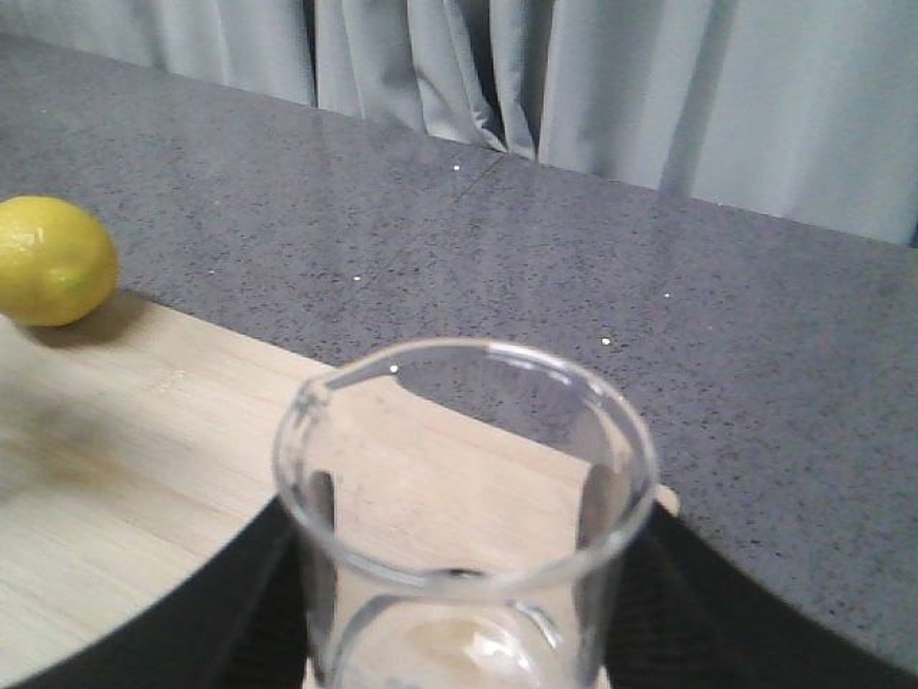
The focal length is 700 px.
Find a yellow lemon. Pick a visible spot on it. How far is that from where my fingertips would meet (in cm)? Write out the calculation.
Where the fingertips would meet: pixel (468, 520), depth ≈ 11.7 cm
Yellow lemon: pixel (59, 261), depth ≈ 33.4 cm
Forward = object depth − fingertip depth = 33.4 − 11.7 = 21.7 cm
Right of the fingertips ≈ -19.2 cm
Down from the fingertips ≈ -6.4 cm
Distance = √(forward² + right² + down²) = √(21.7² + (-19.2)² + (-6.4)²) = 29.7 cm
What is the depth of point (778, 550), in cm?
30.5
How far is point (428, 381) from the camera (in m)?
0.107
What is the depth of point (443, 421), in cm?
11.1
